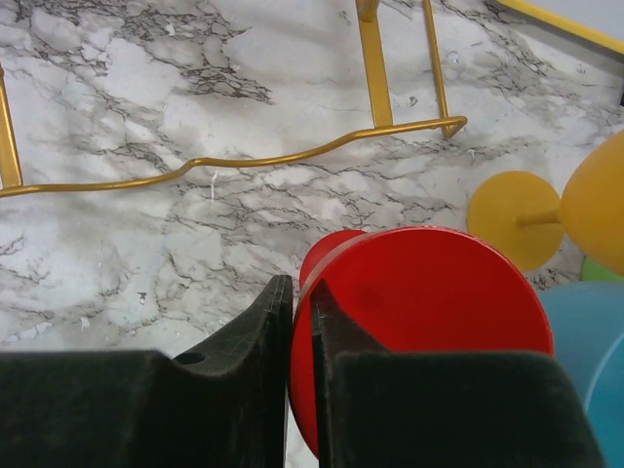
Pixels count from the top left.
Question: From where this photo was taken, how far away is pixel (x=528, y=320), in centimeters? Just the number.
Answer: 12.3

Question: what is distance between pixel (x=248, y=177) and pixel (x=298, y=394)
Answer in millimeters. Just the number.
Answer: 193

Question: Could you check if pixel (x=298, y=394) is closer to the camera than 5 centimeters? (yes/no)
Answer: no

